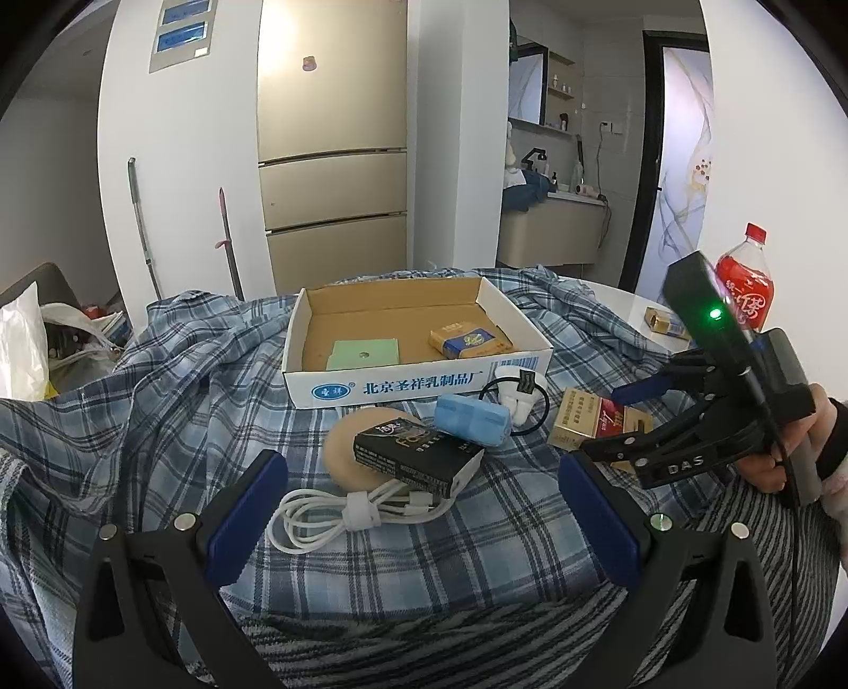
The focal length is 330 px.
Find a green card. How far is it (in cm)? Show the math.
Pixel: (363, 354)
Opposite edges: (329, 356), (398, 351)
Apparent size = sqrt((398 - 329)**2 + (356 - 351)**2) = 69 px
Actual size ~ 7.2 cm
Distance from the camera = focal length * actual size / apparent size = 330 * 7.2 / 69 = 34.4 cm
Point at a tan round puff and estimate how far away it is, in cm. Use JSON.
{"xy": [345, 451], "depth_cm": 21.3}
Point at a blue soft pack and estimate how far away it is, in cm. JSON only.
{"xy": [473, 419], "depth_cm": 17.8}
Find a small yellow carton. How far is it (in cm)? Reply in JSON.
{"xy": [665, 321], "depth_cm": 40.2}
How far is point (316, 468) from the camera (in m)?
0.220
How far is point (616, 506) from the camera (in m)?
0.069
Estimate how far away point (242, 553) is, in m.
0.066
